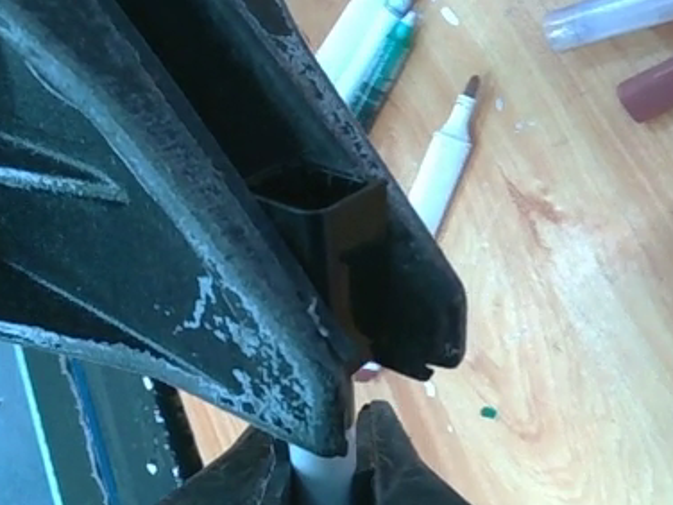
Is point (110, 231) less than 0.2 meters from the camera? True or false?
true
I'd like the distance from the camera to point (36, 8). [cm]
Its depth is about 8.0 centimeters.
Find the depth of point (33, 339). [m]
Maybe 0.103 meters.
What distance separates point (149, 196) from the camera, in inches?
Approximately 3.3 inches.
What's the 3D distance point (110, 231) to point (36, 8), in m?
I get 0.026 meters.
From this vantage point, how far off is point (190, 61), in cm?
Close to 9.7 centimeters.
